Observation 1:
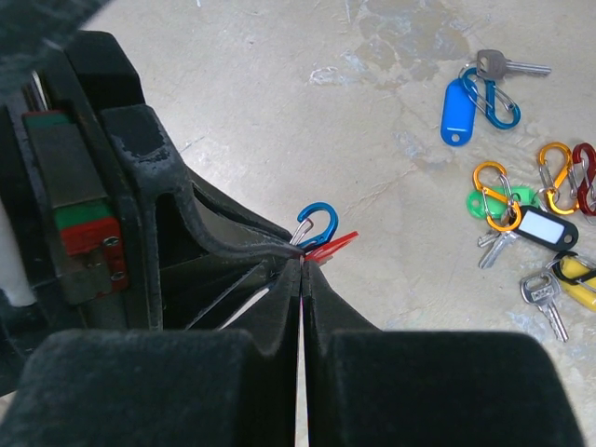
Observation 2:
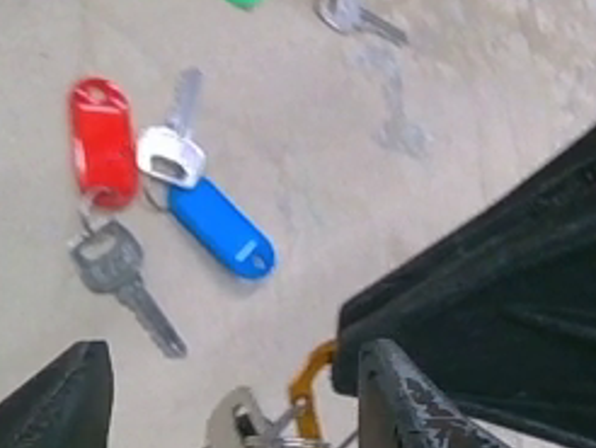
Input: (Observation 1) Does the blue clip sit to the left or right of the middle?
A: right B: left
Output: A: right
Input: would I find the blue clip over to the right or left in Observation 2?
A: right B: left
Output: B: left
